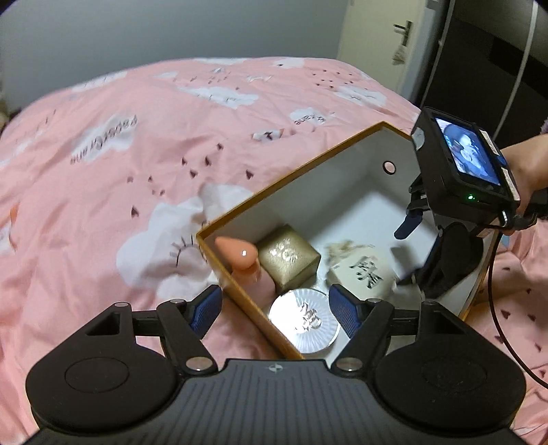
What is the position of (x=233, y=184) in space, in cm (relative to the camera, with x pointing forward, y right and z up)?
(35.6, -6.0, 6.2)

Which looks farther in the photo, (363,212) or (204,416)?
(363,212)

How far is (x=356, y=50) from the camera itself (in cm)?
196.8

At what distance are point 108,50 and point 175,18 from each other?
0.54 m

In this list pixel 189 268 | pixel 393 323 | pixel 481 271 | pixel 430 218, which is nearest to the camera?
pixel 393 323

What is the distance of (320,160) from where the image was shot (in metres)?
0.27

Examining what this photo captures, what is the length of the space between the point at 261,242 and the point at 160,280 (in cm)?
12.1

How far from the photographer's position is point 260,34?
169.3 cm

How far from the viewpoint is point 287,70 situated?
36.43 inches

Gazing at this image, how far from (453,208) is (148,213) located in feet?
0.99

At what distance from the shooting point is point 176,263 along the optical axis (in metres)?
0.27

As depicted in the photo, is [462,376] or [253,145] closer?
[462,376]

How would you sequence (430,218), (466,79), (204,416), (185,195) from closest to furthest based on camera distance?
(204,416) → (185,195) → (430,218) → (466,79)

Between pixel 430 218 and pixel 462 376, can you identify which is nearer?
pixel 462 376

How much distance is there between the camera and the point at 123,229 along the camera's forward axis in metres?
0.26

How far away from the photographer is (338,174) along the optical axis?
319 millimetres

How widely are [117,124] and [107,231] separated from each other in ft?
1.02

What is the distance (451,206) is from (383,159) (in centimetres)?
24.8

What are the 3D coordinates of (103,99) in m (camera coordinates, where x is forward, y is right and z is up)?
(0.451, -0.412, 0.310)

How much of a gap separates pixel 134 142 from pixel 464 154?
1.676 feet

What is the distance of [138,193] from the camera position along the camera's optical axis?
0.974 feet

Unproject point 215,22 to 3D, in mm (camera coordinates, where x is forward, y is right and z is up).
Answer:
(1440, -461, 1577)

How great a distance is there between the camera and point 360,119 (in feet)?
2.21
